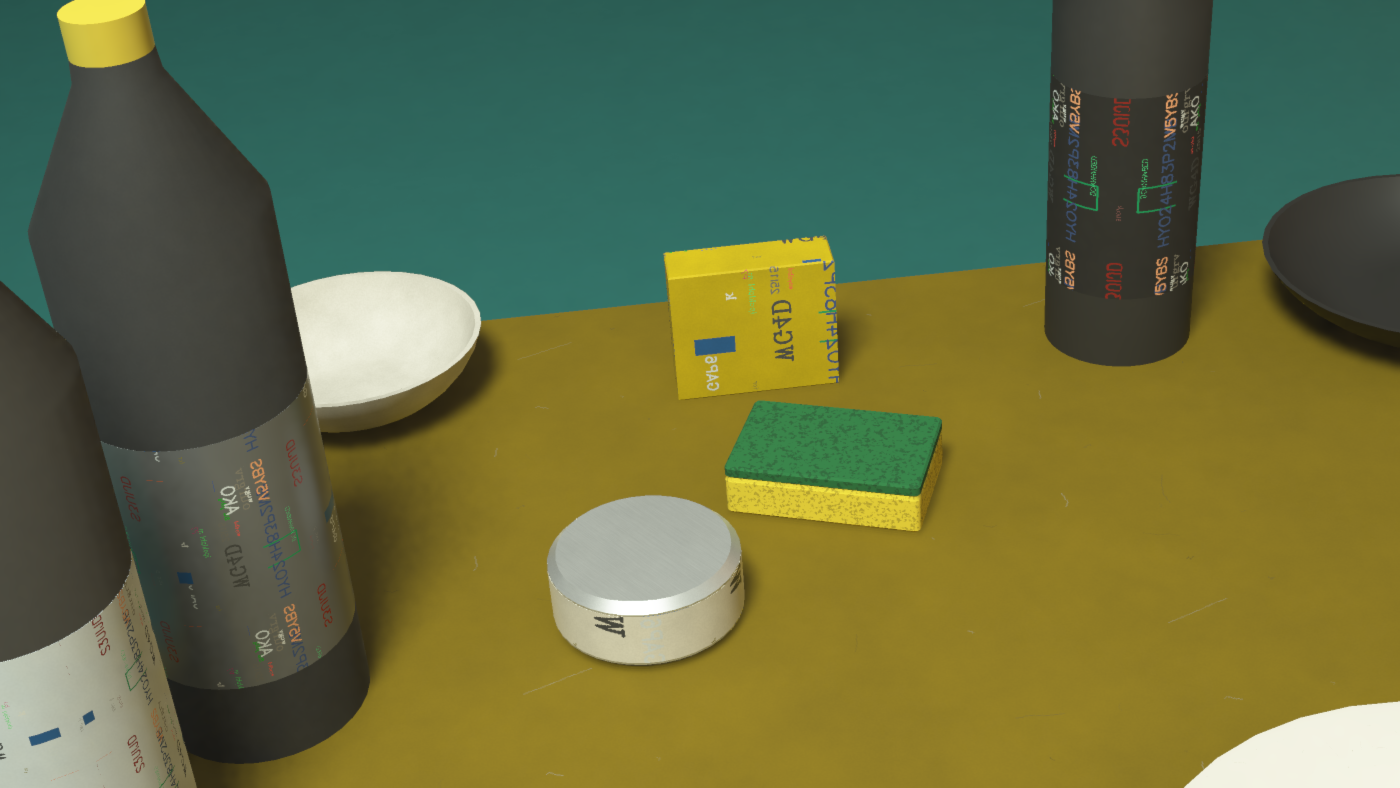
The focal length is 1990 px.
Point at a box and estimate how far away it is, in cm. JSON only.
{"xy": [752, 317], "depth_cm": 100.8}
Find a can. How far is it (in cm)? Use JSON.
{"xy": [646, 580], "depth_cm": 84.6}
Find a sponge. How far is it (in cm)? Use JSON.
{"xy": [835, 465], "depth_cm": 92.3}
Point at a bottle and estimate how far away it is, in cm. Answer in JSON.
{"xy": [198, 397], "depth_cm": 72.6}
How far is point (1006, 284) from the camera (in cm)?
110.9
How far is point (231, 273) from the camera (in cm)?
71.3
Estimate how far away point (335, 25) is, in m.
3.19
